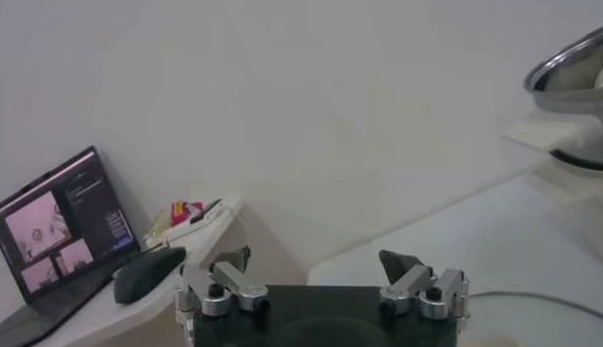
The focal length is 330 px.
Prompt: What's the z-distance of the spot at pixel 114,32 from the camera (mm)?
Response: 651 mm

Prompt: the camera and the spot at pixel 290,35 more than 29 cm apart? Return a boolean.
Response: true

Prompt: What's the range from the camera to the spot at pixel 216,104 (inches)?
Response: 25.9 in

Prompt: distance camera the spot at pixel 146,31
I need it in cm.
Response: 64.1 cm

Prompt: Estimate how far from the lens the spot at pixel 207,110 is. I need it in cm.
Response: 66.4 cm

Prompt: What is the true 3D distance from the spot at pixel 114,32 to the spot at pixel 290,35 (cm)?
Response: 35.6 cm

